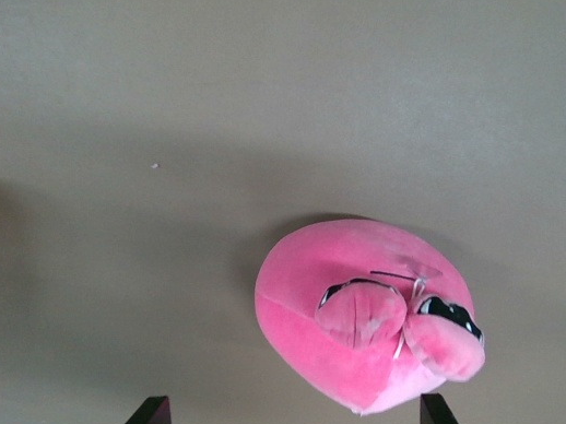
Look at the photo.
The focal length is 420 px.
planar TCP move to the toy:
right by 0.03 metres / up by 0.02 metres
